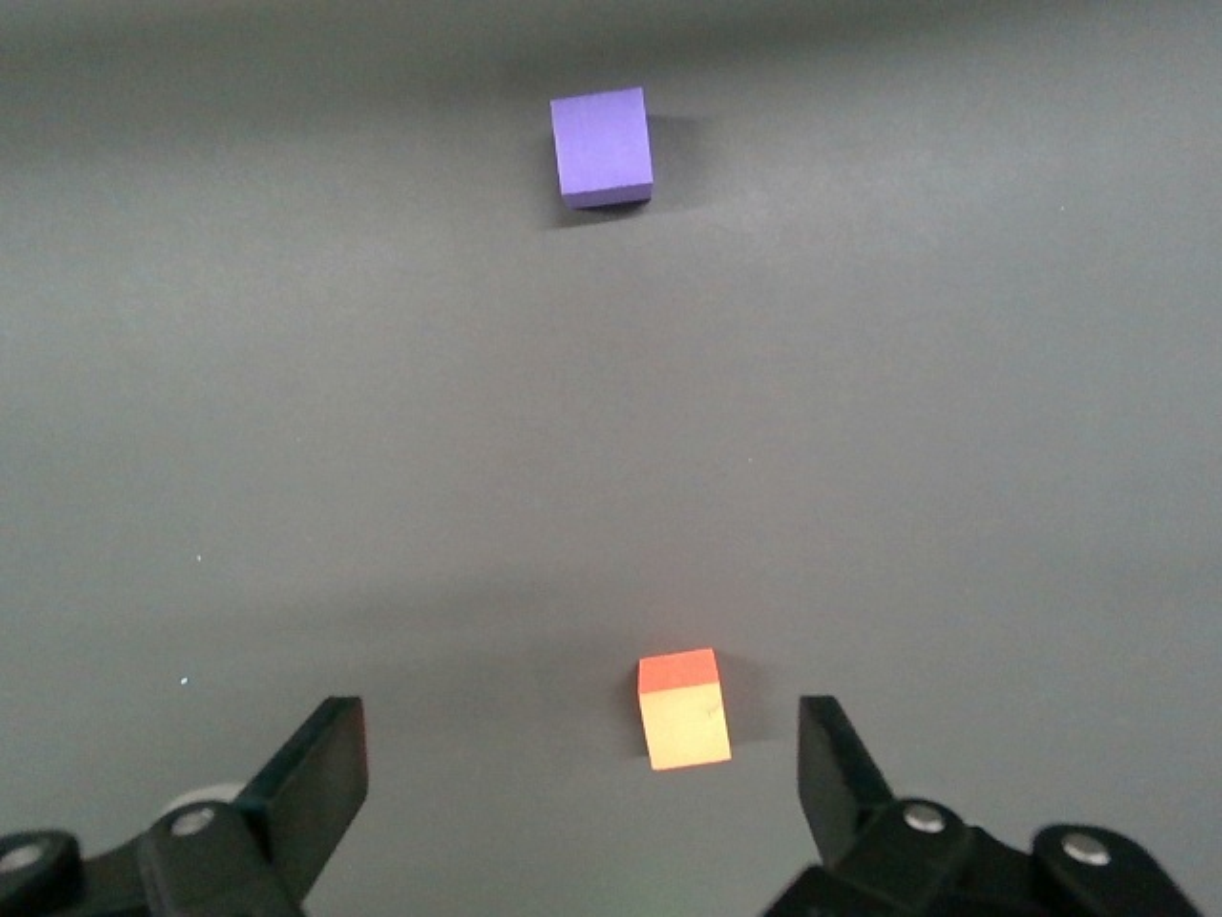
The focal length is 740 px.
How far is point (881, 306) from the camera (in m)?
0.549
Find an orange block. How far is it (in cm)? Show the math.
Pixel: (686, 713)
Edge pixels: (673, 654), (692, 767)
Size in pixels = sqrt((692 - 673)^2 + (767 - 654)^2) = 115 px
Real size ≈ 8.5 cm
Distance = focal length * real size / size in pixels = 740 * 8.5 / 115 = 54.7 cm
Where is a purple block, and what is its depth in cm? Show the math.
Pixel: (602, 146)
Edge pixels: (556, 156), (649, 144)
Size in pixels = sqrt((649 - 556)^2 + (156 - 144)^2) = 94 px
Real size ≈ 6.1 cm
Distance = focal length * real size / size in pixels = 740 * 6.1 / 94 = 48.0 cm
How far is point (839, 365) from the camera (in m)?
0.558
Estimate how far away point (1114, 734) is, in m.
0.599
